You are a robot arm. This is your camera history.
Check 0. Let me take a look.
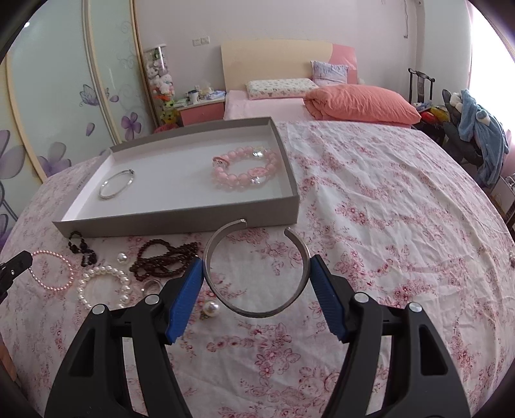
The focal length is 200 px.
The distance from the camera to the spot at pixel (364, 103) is 88.3 centimeters.
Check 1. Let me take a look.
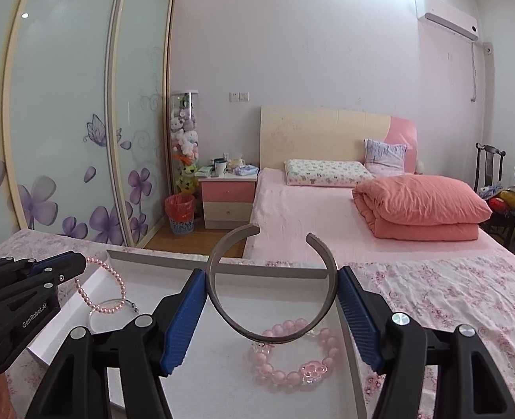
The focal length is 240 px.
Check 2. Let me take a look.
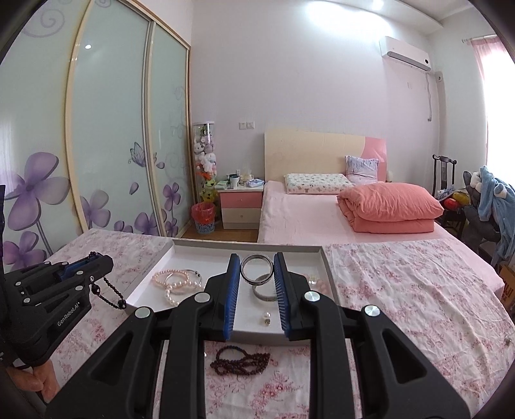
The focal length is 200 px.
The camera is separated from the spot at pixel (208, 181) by 217.4 centimeters.
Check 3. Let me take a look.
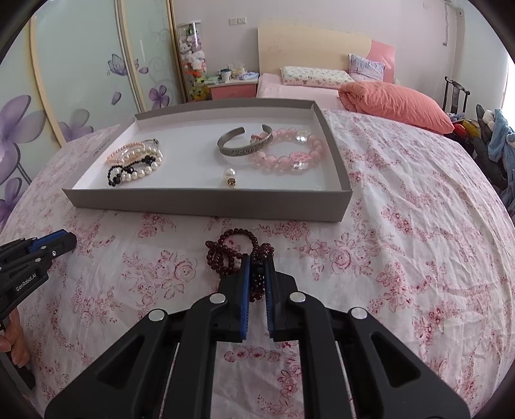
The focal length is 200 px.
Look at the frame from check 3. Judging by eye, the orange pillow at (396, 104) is 75.5 centimeters from the camera.
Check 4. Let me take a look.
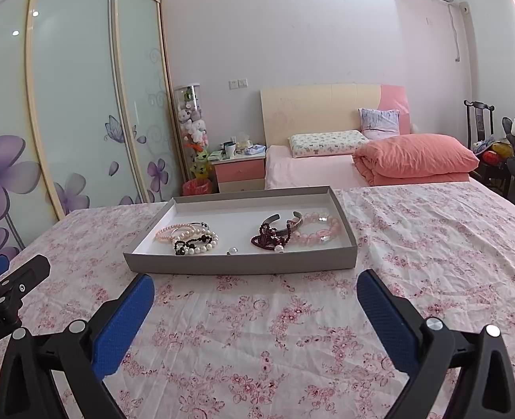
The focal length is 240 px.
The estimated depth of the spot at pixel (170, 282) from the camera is 30.7 centimeters.
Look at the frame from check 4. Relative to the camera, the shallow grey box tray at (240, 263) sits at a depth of 29.7 centimeters.
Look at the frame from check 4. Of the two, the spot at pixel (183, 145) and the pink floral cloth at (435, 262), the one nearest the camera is the pink floral cloth at (435, 262).
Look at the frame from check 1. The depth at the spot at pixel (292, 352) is 20.6 centimeters.
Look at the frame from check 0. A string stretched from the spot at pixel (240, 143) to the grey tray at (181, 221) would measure 18.2 centimeters.
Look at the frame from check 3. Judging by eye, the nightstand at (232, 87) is 159.7 centimeters from the camera.
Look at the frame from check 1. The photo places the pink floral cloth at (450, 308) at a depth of 22.7 centimeters.
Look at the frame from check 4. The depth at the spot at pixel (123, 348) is 7.1 centimeters.
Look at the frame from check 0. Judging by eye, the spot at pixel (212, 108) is 168.0 centimeters from the camera.
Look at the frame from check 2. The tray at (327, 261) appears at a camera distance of 33.2 centimeters.
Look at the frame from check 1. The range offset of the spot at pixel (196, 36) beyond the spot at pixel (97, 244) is 139.4 centimeters.
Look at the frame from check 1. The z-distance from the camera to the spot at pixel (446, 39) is 150.7 centimeters.
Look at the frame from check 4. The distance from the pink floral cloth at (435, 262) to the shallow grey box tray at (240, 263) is 26.3 centimeters.
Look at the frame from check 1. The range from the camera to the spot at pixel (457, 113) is 180.9 centimeters.
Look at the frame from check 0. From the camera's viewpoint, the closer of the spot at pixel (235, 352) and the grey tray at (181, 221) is the spot at pixel (235, 352).
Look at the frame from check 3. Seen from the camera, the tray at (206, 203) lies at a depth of 15.0 centimeters.
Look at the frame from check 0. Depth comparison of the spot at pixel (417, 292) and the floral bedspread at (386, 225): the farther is the floral bedspread at (386, 225).
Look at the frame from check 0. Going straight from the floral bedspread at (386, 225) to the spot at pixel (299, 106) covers 143.0 centimeters.
